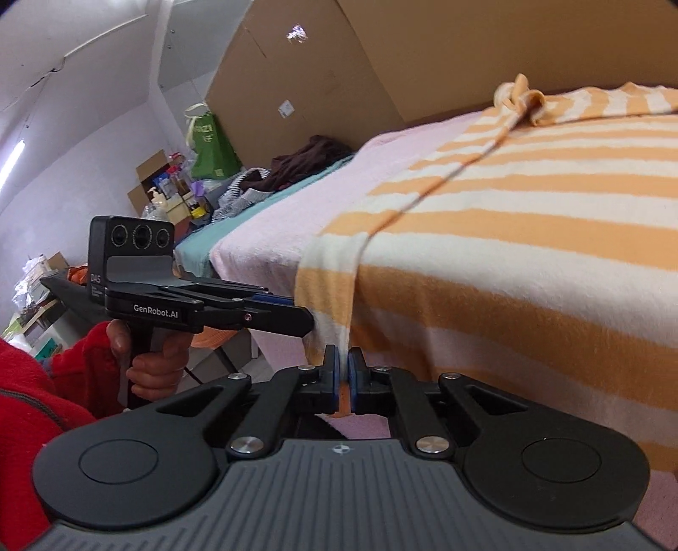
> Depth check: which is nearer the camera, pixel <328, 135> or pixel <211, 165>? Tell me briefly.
It's pixel <328, 135>.
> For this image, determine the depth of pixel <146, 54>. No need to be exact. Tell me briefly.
Somewhere near 145 centimetres.
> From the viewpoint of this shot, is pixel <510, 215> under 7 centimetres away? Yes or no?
no
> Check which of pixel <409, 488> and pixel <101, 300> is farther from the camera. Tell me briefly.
Pixel <101, 300> lies farther out.
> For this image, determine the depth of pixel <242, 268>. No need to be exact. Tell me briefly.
The camera is 33 centimetres from pixel <242, 268>.
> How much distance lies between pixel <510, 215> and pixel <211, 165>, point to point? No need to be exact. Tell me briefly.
About 153 centimetres.
